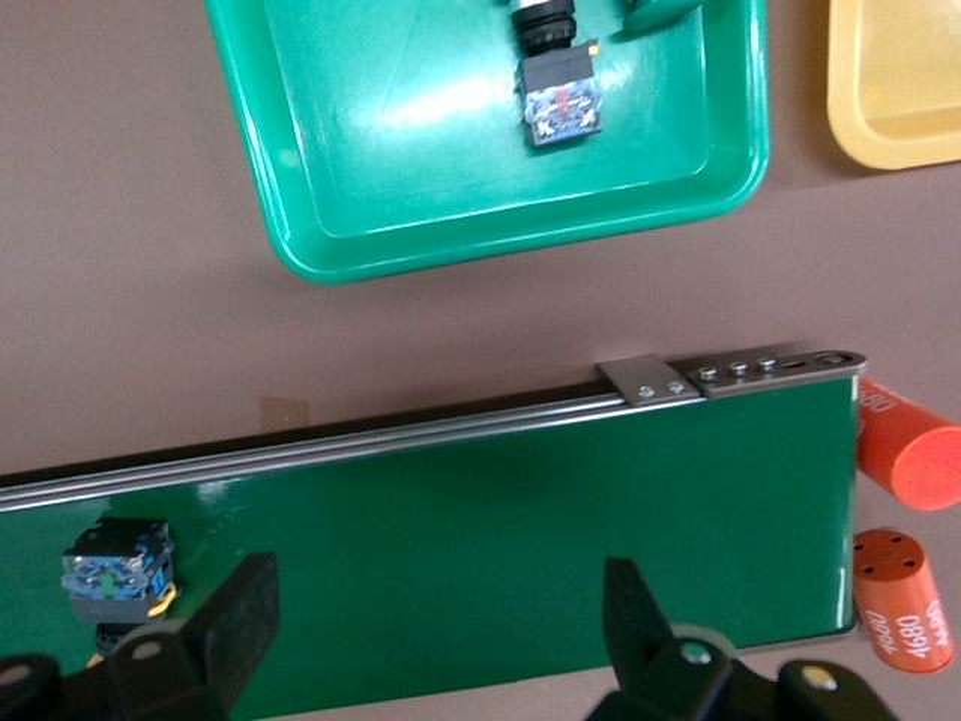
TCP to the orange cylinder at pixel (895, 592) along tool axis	17.6 cm
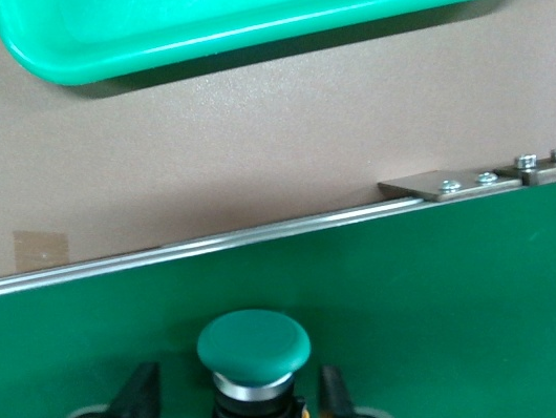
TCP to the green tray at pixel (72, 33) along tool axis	5.0 cm
